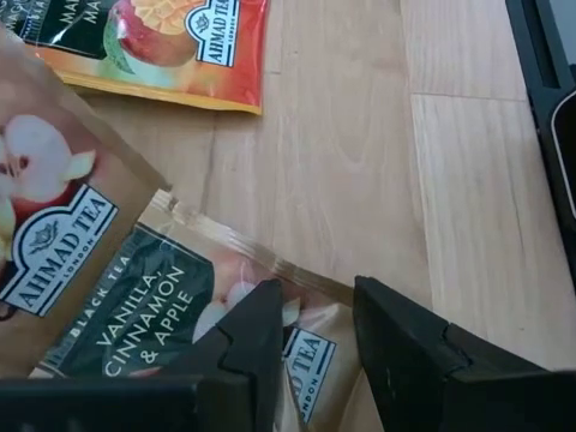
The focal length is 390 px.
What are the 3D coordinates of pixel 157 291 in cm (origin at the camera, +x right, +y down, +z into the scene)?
(-3.5, 2.0, 10.2)

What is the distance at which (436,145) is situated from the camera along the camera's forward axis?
112 mm

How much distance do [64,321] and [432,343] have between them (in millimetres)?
89

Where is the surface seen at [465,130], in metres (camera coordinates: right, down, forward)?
(0.051, -0.025, 0.113)

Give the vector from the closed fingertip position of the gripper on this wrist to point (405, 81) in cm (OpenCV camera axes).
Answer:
(2.8, -6.1, 0.8)

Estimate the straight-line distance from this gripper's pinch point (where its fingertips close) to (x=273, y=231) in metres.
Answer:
0.020

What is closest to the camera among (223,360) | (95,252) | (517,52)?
(223,360)

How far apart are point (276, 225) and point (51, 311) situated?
63mm

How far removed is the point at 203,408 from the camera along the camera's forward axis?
0.122 feet

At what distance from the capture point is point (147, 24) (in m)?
0.119

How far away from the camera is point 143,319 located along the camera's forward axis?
0.329 feet

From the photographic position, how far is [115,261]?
10.4 centimetres

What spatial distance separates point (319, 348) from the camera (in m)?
0.103

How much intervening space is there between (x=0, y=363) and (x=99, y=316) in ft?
0.079

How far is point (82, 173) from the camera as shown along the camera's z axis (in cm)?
10.0

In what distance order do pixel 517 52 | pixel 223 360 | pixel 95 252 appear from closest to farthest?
pixel 223 360, pixel 95 252, pixel 517 52

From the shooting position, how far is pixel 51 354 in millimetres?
97

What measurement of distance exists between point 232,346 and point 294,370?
0.040 meters

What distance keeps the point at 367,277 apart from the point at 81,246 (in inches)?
3.00

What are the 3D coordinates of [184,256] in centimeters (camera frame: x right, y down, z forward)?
(-2.8, 1.1, 10.5)

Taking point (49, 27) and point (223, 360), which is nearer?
point (223, 360)

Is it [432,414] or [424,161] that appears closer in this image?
[432,414]

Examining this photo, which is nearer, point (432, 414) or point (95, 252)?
point (432, 414)

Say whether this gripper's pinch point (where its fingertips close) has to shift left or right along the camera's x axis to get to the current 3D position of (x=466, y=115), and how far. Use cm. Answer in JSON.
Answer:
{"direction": "right", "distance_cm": 4.5}

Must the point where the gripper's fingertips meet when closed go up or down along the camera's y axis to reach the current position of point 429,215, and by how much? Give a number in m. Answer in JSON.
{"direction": "up", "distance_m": 0.020}

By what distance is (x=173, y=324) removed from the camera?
0.101m
